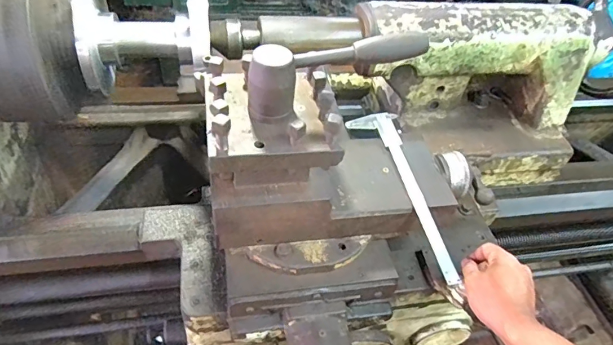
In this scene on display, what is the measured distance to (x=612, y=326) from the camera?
46.80 inches

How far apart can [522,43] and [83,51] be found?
2.195 ft

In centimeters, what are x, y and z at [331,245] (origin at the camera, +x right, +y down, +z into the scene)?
(3.3, 9.6, 57.3)

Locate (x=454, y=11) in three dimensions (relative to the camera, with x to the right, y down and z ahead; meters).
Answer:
(0.239, -0.260, 0.704)

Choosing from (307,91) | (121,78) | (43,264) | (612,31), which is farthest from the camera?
(121,78)

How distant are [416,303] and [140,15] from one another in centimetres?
188.7

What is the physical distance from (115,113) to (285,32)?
0.43m

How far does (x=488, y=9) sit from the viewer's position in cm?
72.5

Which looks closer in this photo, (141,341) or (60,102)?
(60,102)

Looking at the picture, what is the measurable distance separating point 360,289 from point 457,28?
1.416ft

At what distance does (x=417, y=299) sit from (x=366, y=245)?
0.13 m

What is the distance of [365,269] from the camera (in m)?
0.57

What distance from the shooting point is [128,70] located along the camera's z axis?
7.904 feet

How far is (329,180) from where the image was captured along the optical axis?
1.871 feet

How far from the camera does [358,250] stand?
1.894ft

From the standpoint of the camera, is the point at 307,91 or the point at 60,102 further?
the point at 60,102

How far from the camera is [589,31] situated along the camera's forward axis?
29.36 inches

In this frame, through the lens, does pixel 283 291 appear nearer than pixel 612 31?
Yes

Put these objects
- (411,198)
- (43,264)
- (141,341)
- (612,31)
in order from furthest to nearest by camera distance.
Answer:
(141,341) > (612,31) > (43,264) > (411,198)

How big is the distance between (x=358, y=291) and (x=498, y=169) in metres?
0.40

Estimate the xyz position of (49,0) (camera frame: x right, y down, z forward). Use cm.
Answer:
(-34.7, -23.3, 58.9)

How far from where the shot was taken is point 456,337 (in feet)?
2.44

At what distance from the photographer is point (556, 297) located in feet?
4.50
